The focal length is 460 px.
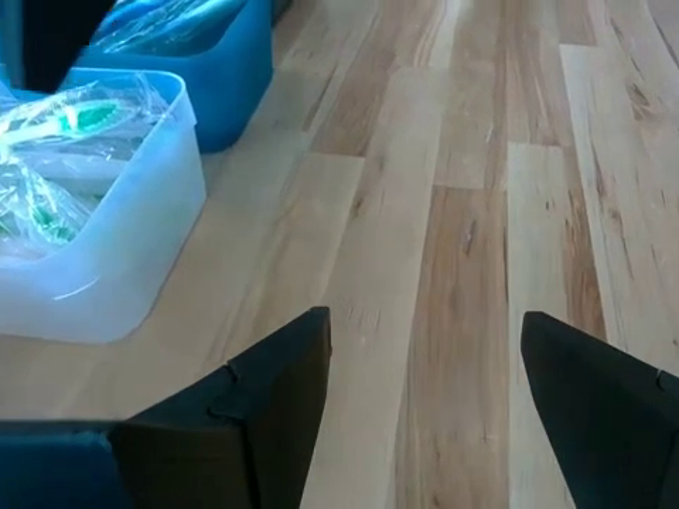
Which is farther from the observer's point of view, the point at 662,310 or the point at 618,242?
the point at 618,242

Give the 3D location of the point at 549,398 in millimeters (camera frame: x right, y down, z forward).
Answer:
(42, 29, 87)

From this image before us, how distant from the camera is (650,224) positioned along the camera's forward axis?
234 millimetres

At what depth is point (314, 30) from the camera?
0.41 m

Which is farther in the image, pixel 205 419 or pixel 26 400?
pixel 26 400

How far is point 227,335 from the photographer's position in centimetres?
21.4

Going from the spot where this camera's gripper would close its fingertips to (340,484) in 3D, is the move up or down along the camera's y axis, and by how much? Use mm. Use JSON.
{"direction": "down", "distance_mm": 64}

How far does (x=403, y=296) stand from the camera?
0.22m

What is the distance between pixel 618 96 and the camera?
314mm

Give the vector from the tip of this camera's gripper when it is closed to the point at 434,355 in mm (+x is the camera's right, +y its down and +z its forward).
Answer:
(21, 24, 90)

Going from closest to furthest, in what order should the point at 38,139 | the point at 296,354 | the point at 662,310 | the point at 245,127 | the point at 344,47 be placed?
the point at 296,354, the point at 662,310, the point at 38,139, the point at 245,127, the point at 344,47

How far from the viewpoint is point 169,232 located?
0.771 feet

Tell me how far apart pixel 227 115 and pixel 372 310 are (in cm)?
15.4

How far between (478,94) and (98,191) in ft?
0.83

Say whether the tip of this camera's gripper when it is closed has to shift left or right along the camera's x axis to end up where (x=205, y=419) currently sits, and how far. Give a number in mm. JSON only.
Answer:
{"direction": "left", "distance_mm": 38}

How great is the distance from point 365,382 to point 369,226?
0.296ft

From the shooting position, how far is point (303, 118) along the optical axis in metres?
0.32

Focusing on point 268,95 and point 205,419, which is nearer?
point 205,419

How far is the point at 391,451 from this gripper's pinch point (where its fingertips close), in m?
0.09

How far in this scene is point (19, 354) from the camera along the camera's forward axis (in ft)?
0.71

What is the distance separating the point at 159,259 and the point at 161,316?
1.08 inches

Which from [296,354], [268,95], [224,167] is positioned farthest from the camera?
[268,95]

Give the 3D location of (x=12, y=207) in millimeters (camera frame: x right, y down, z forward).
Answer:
(-131, -19, 198)

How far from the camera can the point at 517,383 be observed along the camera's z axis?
0.607 ft

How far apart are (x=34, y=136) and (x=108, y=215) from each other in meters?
0.07

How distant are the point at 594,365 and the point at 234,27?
270 millimetres

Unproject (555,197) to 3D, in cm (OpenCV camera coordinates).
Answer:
(12.5, -3.3, 25.3)
